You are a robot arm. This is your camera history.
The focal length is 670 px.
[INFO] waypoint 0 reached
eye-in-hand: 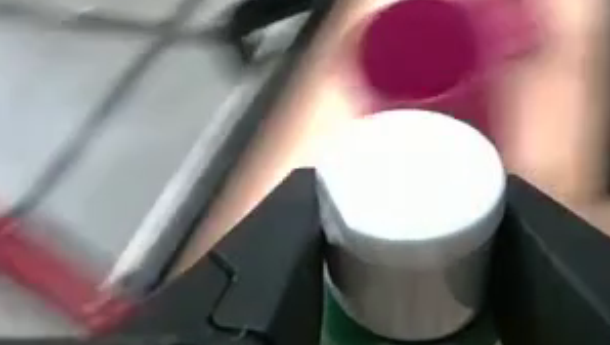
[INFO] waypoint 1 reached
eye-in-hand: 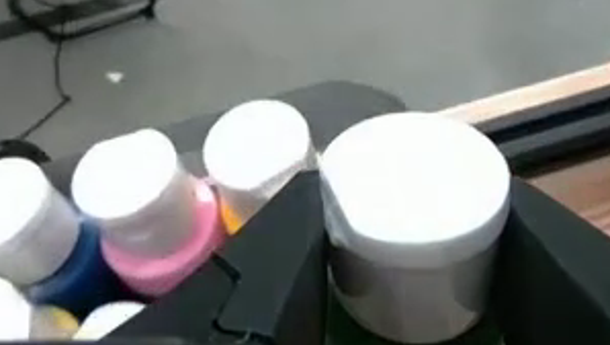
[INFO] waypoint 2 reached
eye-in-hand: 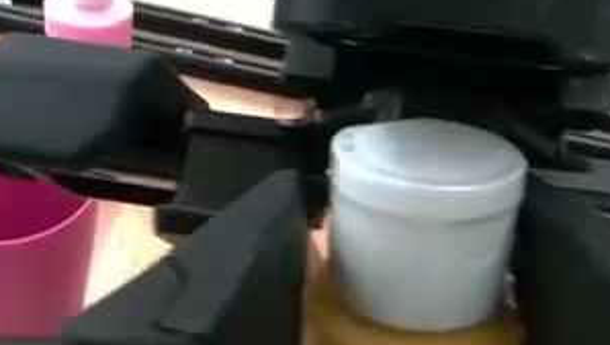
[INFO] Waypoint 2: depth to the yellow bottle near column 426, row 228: 0.09 metres
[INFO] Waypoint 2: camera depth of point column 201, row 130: 0.13 metres
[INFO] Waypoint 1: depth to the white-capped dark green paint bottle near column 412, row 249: 0.08 metres
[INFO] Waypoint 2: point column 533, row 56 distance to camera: 0.08 metres
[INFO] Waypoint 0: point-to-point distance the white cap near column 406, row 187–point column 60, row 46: 2.50 metres
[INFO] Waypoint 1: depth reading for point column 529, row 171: 0.26 metres
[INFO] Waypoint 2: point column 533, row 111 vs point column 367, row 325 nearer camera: Point column 367, row 325
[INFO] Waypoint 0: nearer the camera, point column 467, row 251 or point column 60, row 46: Point column 467, row 251
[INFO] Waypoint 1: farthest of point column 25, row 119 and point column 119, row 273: Point column 25, row 119
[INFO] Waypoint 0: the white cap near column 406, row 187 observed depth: 0.09 metres
